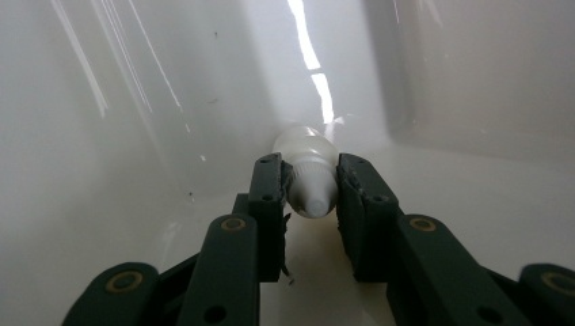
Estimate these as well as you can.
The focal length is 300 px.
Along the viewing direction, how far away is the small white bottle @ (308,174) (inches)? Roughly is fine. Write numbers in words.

Four inches.

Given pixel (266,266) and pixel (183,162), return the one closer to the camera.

Pixel (266,266).

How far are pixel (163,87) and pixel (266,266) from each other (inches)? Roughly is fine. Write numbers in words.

Five inches.

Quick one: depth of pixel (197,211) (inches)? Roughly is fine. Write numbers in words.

Seven inches.

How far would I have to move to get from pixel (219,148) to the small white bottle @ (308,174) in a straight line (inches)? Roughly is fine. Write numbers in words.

Three inches.

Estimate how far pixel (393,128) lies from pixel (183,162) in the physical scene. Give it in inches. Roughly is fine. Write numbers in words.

Five inches.

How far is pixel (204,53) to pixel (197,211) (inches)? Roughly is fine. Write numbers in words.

Four inches.

